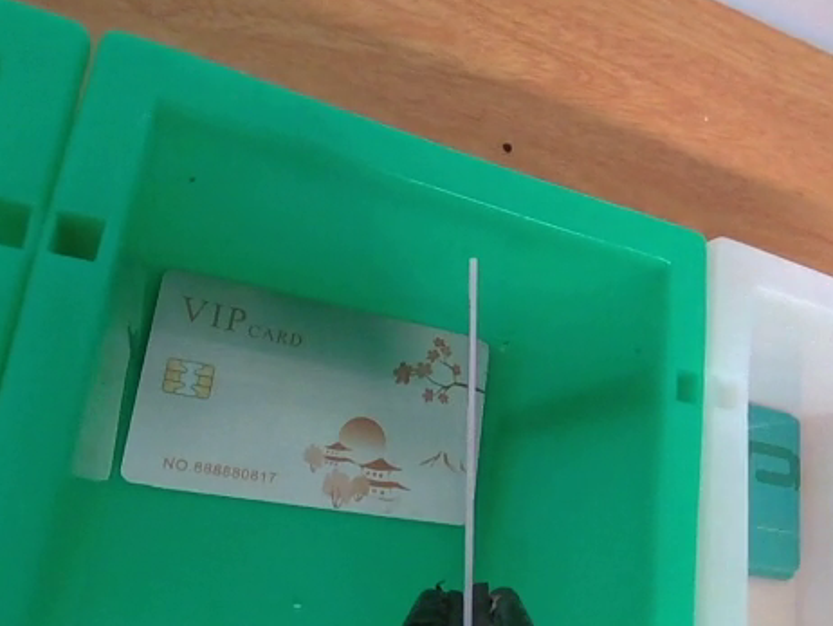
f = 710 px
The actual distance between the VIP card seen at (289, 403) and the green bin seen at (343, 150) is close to 8.0 cm.
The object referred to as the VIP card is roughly 8.5 cm long.
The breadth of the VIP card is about 5.3 cm.
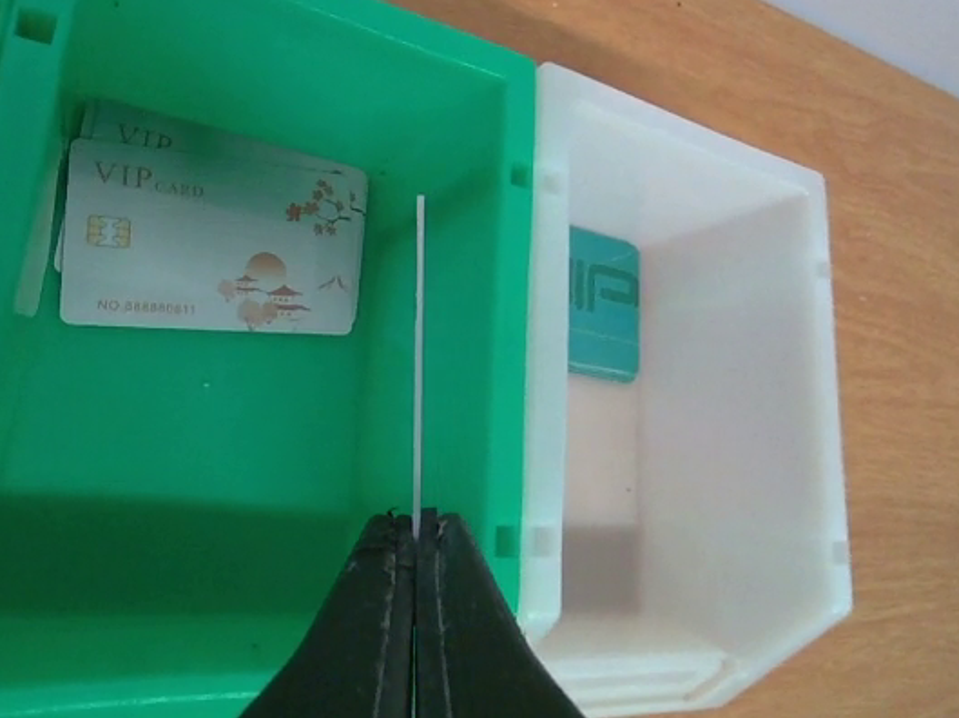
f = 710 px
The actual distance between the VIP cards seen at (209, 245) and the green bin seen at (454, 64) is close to 9.1 cm.
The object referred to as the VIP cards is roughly 9.1 cm long.
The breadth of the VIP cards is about 6.3 cm.
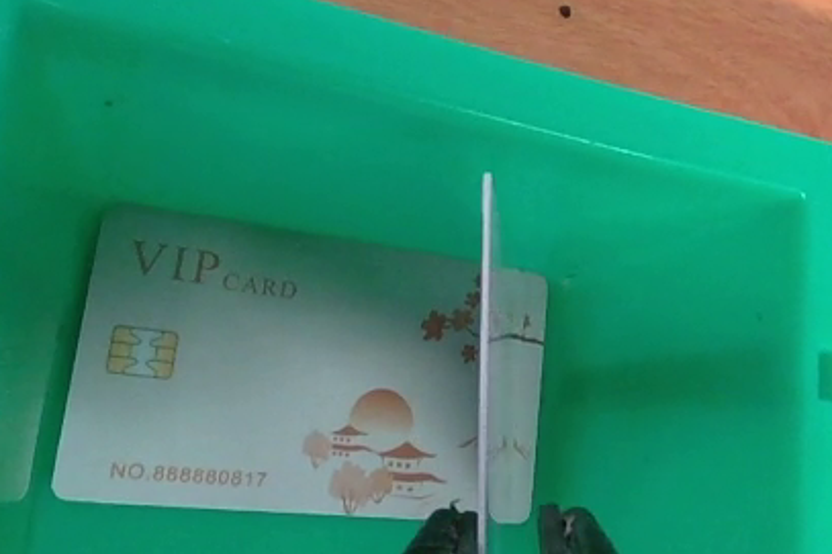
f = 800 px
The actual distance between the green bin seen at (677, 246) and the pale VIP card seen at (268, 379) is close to 8.0 cm.
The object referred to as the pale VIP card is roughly 9.0 cm long.
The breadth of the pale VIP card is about 5.3 cm.
